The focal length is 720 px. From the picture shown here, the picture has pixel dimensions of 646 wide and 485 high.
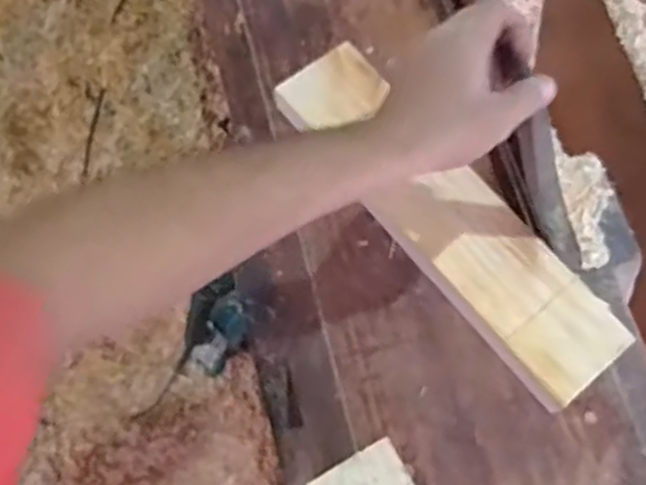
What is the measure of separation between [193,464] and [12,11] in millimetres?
1044

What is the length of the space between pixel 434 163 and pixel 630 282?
1.661ft

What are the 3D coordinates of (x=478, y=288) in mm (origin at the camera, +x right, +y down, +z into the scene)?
(171, 50, 780)

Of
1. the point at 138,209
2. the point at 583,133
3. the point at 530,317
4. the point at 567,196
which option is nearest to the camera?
the point at 138,209

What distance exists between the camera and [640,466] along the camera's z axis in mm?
763

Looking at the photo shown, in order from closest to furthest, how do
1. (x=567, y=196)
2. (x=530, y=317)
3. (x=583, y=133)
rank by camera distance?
(x=530, y=317) → (x=567, y=196) → (x=583, y=133)

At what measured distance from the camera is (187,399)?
1.449m

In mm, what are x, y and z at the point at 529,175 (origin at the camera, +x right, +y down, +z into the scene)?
(238, -77, 812)

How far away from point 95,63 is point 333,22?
0.712 metres

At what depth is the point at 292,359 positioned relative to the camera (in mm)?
805

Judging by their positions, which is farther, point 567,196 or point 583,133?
point 583,133

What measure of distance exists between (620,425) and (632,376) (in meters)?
0.055

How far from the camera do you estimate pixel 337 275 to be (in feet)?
2.771

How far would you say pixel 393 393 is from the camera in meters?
0.801

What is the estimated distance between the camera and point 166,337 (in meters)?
1.479

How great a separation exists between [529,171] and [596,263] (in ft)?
0.452

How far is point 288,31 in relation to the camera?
0.963 meters

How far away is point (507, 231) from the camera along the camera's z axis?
78.9 centimetres

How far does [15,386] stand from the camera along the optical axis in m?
0.329

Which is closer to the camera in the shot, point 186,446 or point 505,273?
point 505,273

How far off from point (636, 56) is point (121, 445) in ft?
3.706

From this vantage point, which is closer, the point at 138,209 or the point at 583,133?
the point at 138,209

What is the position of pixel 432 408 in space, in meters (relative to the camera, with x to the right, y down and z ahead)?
(0.121, 0.181, 0.792)
